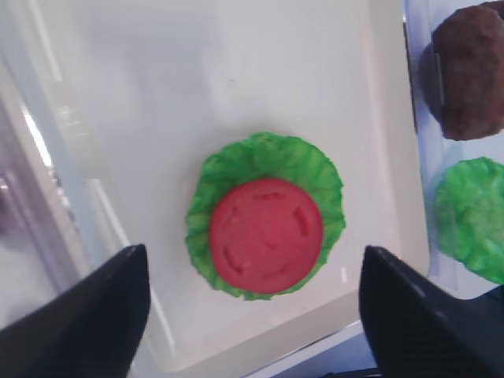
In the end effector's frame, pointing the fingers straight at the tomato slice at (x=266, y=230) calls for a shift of 9mm to the right and 62mm down.
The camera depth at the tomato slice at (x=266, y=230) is 261mm.
